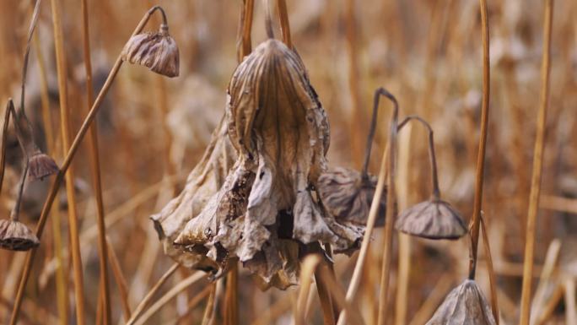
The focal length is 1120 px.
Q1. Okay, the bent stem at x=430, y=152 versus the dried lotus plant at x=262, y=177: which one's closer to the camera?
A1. the dried lotus plant

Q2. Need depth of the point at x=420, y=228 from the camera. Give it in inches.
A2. about 48.8 inches

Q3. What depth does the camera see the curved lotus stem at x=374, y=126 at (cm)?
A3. about 126.2 centimeters

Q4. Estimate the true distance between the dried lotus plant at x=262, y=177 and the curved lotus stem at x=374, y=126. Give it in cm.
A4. about 20.2 centimeters

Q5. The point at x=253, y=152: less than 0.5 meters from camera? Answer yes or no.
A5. no

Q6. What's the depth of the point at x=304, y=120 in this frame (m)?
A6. about 1.113 meters

